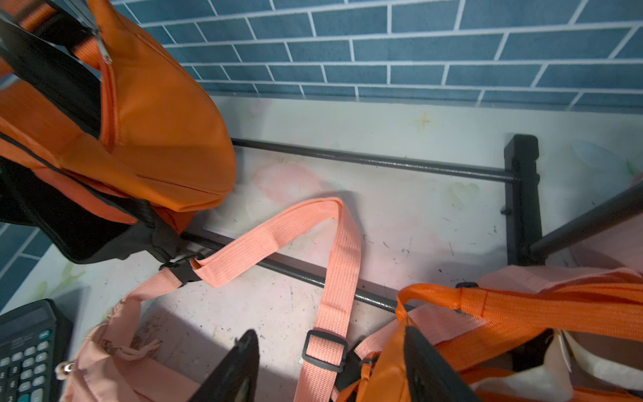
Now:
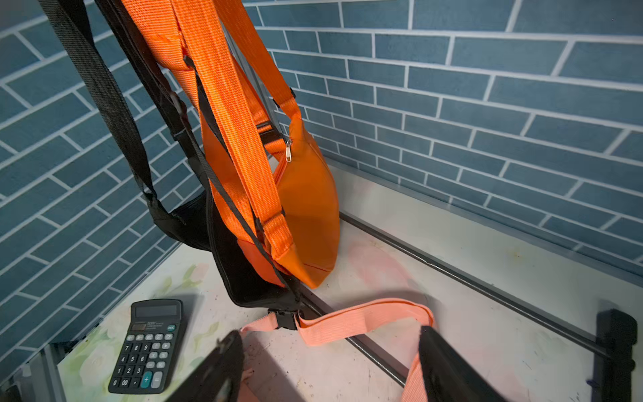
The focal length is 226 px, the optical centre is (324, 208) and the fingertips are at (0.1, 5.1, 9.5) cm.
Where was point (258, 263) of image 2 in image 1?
[74, 193]
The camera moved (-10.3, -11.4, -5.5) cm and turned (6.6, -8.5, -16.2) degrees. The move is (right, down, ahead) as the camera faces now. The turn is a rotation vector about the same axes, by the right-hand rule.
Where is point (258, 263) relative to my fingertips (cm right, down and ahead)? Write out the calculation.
Match in image 1: (74, 193)
Lens distortion: small
With the camera's turn undone = (74, 193) rotated by (-6.6, 8.5, 16.2) degrees = (149, 164)
Parallax in x = 149 - 258 = -109 px
Pixels from centre = 149 - 324 = -175 px
Depth = (focal length * move right - pixels from centre * move ahead) / parallax = (226 * (-10.3) - (-175) * (-5.5)) / (-109) = (-2327.8 - 962.5) / (-109) = -3290.3 / (-109) = 30.2 cm
Right of the camera ≈ -8.9 cm
Down from the camera ≈ 6.9 cm
Offset = (right, down, depth) - fingertips = (-8.9, 6.9, 30.2) - (0.1, 5.1, 9.5) = (-9.0, 1.8, 20.7) cm
Between the fingers? no
